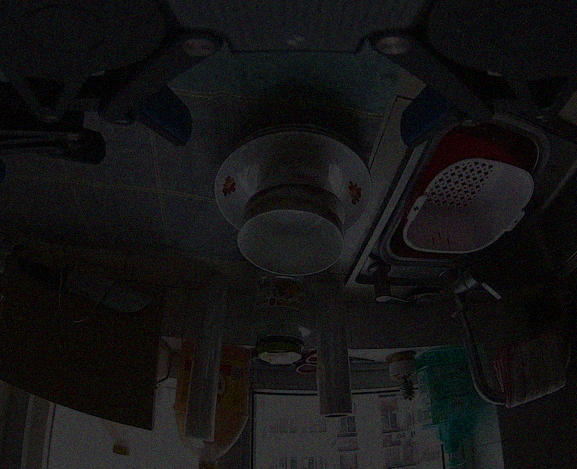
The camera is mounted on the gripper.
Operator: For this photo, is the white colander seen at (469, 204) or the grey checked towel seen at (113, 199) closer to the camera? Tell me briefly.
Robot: the grey checked towel
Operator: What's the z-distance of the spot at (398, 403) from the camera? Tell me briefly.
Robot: Around 0.705 m.
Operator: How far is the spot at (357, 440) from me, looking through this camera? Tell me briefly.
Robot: Estimated at 0.650 m.
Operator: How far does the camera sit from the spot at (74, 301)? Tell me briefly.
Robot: 0.500 m.
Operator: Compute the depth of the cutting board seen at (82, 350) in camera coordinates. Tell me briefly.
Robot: Estimated at 0.479 m.
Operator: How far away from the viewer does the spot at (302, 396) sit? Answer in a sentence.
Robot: It's 0.691 m away.
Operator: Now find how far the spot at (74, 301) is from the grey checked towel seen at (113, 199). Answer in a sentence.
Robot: That's roughly 0.221 m.
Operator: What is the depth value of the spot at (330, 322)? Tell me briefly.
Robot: Somewhere near 0.573 m.
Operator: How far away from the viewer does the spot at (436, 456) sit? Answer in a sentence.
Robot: It's about 0.616 m away.
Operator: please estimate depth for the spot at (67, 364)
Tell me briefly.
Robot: Approximately 0.465 m.
